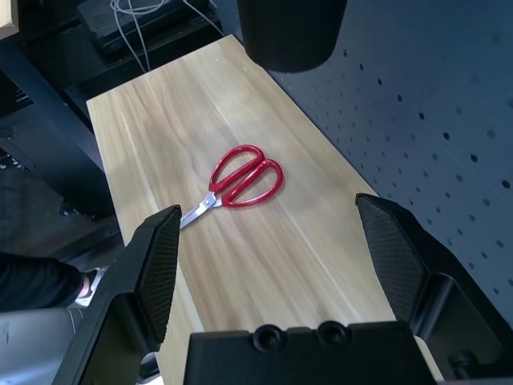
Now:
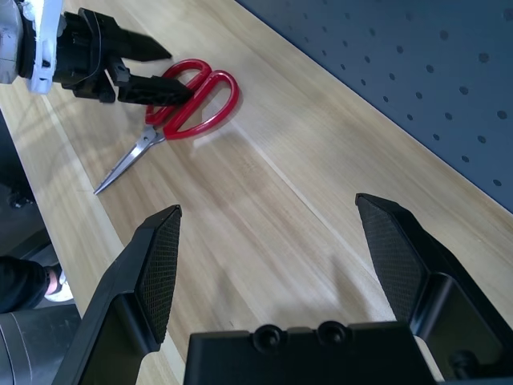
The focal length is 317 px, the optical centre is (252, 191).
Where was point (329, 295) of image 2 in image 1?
hidden
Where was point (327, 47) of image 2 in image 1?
[352, 150]
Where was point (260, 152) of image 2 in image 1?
[292, 220]
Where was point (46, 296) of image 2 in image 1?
[77, 299]
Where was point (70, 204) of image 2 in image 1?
hidden
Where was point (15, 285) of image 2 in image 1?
[58, 284]
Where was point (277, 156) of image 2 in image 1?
[305, 225]
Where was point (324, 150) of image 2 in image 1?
[340, 226]
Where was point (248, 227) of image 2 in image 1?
[277, 276]
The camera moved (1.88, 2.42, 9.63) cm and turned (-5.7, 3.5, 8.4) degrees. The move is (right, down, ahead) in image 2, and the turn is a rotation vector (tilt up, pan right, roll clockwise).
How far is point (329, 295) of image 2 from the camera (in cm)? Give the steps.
Match in image 1: hidden, so can't triangulate
Depth by eye ≈ 21.5 cm
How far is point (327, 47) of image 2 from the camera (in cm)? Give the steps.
Match in image 1: (352, 150)
Lens distortion: small
Without the rotation = (352, 150) rotated by (5.7, -3.5, -8.4) degrees = (324, 106)
Parallax in y = 106 - 47 = 59 px
Pixels from centre = 106 - 191 = -85 px
Depth = (focal length · move down - pixels from centre · move ahead) / parallax = (317 · 2.42 - (-85) · 9.63) / 59 = (767.14 - (-818.55)) / 59 = 1585.69 / 59 = 26.9 cm
